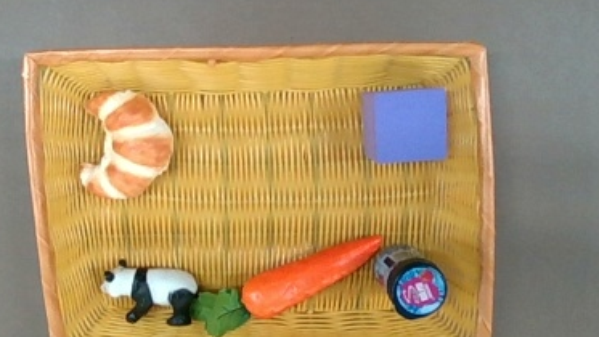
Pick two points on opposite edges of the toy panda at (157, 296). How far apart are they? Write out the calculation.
Actual span ~ 8.9 cm
Endpoints: (101, 286), (191, 302)
Span in the image = sqrt((191 - 101)**2 + (302 - 286)**2) = 91 px
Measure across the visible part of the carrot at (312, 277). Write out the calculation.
Actual span ~ 13.3 cm
Endpoints: (243, 303), (374, 254)
Span in the image = sqrt((374 - 243)**2 + (303 - 254)**2) = 140 px
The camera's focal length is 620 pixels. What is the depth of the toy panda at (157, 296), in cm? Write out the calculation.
Depth = focal length * actual span / span in the image = 620 * 8.9 / 91 = 60.6 cm
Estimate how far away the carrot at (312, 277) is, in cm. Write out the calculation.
Depth = focal length * actual span / span in the image = 620 * 13.3 / 140 = 58.9 cm
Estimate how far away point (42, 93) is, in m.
0.555
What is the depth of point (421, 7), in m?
0.584
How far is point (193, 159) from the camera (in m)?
0.601
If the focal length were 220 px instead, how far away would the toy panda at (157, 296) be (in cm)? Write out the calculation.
Depth = focal length * actual span / span in the image = 220 * 8.9 / 91 = 21.5 cm
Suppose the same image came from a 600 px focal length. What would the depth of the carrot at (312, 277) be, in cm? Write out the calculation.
Depth = focal length * actual span / span in the image = 600 * 13.3 / 140 = 57.0 cm
